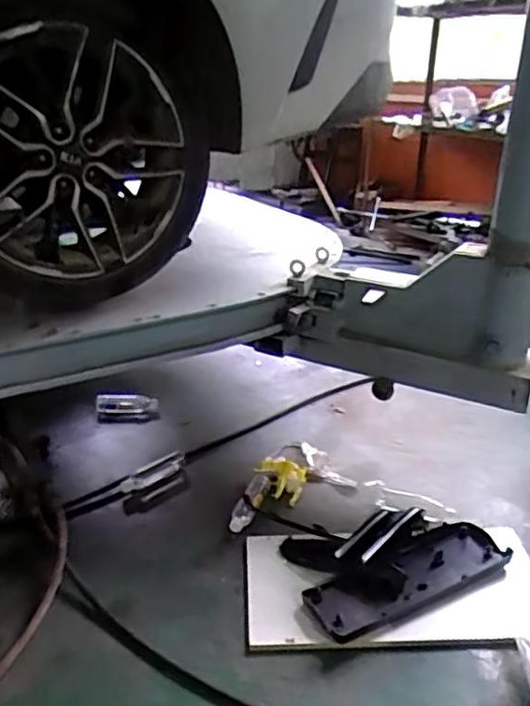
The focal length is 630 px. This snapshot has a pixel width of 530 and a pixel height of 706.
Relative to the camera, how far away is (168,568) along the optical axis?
1.520 m

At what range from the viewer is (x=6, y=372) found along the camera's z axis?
4.882ft

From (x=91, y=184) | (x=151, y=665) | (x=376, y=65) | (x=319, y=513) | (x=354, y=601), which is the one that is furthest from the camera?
(x=376, y=65)

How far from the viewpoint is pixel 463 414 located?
2037 mm

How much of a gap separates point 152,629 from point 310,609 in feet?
1.141

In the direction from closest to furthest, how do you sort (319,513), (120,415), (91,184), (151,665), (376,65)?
(151,665) → (91,184) → (319,513) → (376,65) → (120,415)

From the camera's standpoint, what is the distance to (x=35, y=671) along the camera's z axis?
123.8 cm

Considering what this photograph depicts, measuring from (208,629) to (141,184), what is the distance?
1.062 m

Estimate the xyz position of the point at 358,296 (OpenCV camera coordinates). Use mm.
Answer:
(250, -149, 1713)

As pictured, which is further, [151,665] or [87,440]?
[87,440]

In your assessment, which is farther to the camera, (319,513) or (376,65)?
(376,65)

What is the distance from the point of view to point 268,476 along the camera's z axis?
1756mm

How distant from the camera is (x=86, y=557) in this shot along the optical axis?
1544mm

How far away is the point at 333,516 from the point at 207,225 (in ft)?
3.948

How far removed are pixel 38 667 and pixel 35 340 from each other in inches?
28.74

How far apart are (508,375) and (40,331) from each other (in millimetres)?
1136

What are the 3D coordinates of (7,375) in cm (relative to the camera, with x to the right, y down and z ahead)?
(-60.3, 5.5, 148.4)

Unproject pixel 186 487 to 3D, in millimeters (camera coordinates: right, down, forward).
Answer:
(-220, 376, 1753)

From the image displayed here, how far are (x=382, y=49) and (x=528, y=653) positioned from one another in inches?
78.07

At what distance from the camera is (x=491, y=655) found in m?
1.234

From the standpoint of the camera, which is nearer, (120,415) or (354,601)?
(354,601)

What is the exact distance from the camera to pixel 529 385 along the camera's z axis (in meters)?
1.506

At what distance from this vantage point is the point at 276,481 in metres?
1.732
